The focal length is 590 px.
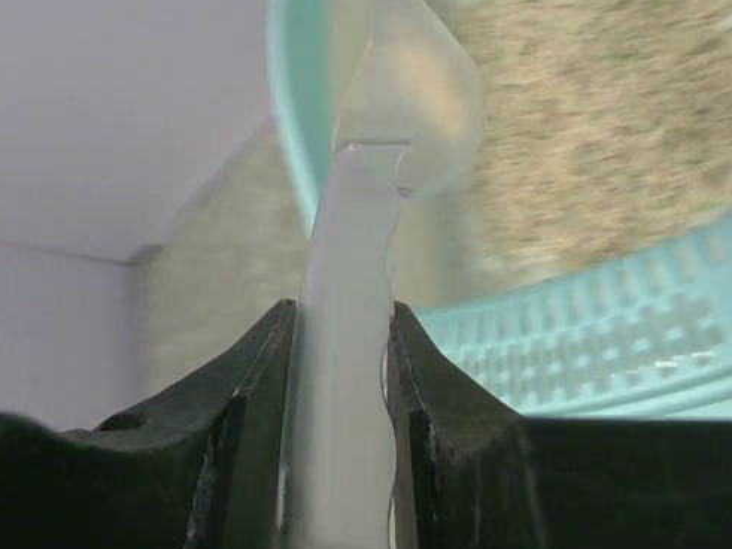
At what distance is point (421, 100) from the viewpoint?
0.181 meters

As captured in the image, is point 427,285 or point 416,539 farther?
point 427,285

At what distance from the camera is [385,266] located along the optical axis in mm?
143

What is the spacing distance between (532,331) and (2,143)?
2.212ft

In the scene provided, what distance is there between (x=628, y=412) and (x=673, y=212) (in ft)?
0.513

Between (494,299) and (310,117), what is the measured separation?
189 mm

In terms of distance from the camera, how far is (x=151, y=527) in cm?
5.6

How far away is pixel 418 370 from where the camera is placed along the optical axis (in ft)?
0.329

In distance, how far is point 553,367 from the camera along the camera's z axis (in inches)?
11.16

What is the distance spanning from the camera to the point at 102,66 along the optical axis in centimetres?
61.0

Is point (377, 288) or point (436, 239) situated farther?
point (436, 239)

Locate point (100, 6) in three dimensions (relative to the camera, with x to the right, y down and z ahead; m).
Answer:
(-0.254, -0.257, 0.544)

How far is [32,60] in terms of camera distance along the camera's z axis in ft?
1.918

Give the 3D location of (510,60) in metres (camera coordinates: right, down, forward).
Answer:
(0.114, -0.168, 0.452)

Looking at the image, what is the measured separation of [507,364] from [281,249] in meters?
0.410

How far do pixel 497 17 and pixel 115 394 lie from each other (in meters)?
0.746

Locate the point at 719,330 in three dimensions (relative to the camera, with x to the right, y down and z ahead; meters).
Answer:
(0.140, 0.022, 0.233)

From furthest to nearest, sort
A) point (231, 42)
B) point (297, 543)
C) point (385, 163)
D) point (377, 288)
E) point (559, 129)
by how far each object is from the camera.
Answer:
point (231, 42)
point (559, 129)
point (385, 163)
point (377, 288)
point (297, 543)

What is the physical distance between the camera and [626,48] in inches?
15.00

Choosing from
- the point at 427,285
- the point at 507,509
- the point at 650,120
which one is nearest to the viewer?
the point at 507,509

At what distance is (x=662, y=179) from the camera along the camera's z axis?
355 mm

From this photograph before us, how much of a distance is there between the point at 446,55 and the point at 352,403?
0.122 m

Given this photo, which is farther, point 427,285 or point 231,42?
point 231,42
